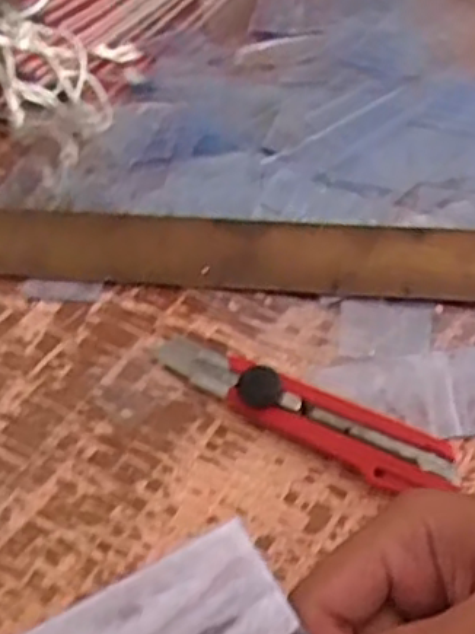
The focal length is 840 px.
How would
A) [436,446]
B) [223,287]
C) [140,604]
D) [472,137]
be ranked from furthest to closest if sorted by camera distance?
[472,137] > [223,287] > [436,446] > [140,604]

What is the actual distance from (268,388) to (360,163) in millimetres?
181

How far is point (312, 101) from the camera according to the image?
0.568 metres

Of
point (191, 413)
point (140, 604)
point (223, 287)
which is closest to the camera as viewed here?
point (140, 604)

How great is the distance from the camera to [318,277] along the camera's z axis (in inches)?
18.17

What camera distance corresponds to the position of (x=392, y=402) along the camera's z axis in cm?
40.8

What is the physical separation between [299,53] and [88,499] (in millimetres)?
357

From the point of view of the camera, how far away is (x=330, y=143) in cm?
53.2

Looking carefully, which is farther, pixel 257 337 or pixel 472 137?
pixel 472 137

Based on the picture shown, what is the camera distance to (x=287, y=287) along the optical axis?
0.463 m

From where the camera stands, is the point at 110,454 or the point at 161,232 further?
the point at 161,232

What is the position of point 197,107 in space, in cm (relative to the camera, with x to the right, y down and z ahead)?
(-2.4, -13.3, 56.3)

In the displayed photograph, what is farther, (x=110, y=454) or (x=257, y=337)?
(x=257, y=337)

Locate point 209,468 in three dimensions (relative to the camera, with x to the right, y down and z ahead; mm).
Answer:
(-13, 72, 393)

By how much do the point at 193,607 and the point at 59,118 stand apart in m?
0.402

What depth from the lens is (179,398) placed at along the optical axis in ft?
1.389

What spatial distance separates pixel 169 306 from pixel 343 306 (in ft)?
0.312

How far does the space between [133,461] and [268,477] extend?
0.216ft

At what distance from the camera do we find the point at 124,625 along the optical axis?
0.787 feet

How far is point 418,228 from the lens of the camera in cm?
47.8

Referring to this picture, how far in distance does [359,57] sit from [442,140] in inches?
3.77

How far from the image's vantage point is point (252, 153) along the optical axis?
535 millimetres

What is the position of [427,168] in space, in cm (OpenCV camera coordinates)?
(11.6, -9.0, 51.4)
